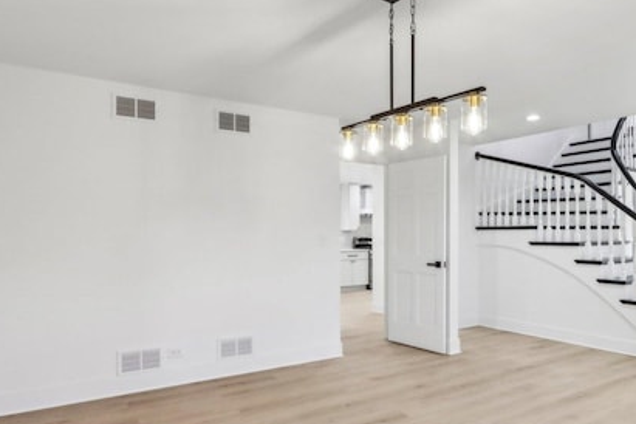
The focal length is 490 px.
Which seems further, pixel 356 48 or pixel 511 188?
pixel 511 188

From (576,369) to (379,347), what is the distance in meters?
1.97

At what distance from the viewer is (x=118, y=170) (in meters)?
3.96

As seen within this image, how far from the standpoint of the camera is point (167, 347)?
4.09 meters

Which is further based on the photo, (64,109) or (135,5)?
(64,109)

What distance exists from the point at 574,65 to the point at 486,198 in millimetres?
3229

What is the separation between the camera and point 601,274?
17.5 feet

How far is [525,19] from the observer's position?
2.81 m

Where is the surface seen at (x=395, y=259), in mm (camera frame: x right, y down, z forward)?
(922, 567, 5726)

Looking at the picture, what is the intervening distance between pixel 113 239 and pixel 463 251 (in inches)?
172

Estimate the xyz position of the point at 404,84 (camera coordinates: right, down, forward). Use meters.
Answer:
(0.71, -1.03, 3.97)

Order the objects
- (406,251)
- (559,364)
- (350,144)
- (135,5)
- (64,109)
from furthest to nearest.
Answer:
(406,251)
(559,364)
(64,109)
(350,144)
(135,5)

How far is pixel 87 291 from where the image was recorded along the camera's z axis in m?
3.78

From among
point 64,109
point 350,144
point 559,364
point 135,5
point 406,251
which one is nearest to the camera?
point 135,5

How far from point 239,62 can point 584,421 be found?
3.47 metres

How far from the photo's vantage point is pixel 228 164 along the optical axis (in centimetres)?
448

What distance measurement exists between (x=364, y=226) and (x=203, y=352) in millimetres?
7290

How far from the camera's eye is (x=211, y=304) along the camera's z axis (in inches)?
170

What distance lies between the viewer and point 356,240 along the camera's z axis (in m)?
11.0

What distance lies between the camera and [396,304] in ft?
18.6

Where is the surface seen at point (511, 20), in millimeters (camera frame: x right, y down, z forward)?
(1120, -1099, 2836)

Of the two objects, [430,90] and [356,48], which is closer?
[356,48]

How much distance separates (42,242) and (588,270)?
5423 mm
